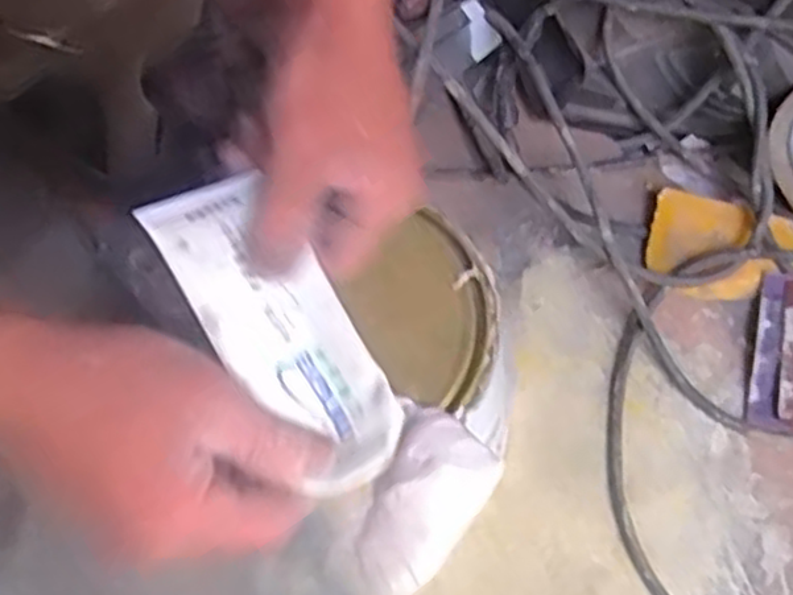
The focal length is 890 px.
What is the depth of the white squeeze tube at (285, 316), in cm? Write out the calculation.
Endpoints: (194, 189), (368, 483)
True size ~ 13.0 cm
Size in pixels = sqrt((368 - 194)**2 + (483 - 189)**2) = 342 px
Depth = focal length * true size / size in pixels = 890 * 13.0 / 342 = 33.8 cm
